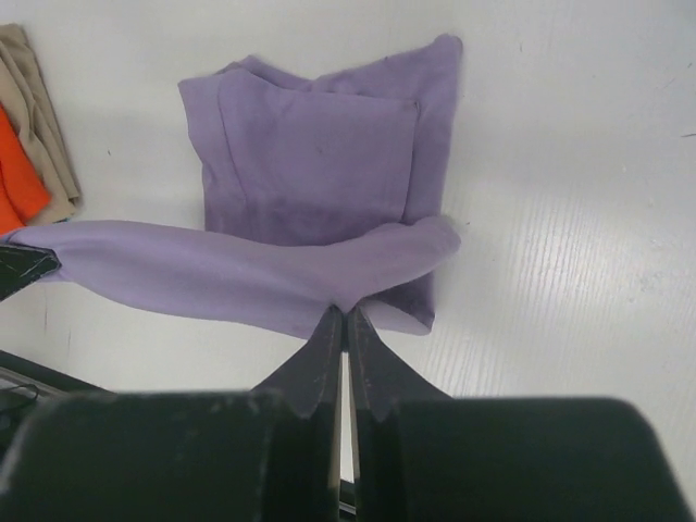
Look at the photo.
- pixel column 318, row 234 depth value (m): 0.376
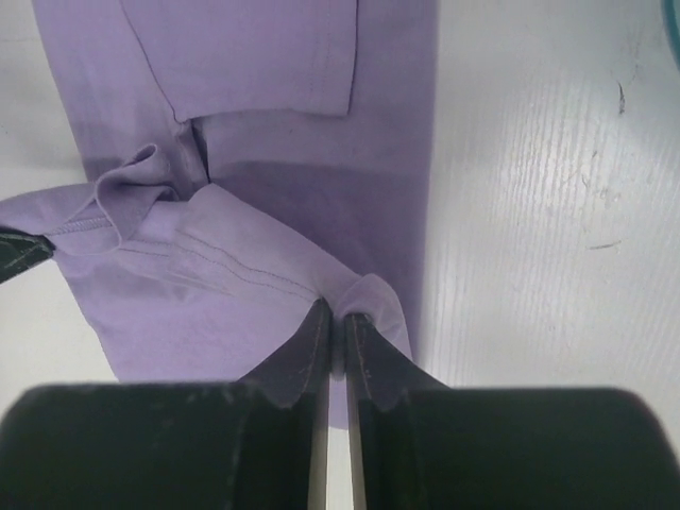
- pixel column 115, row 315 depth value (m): 0.275
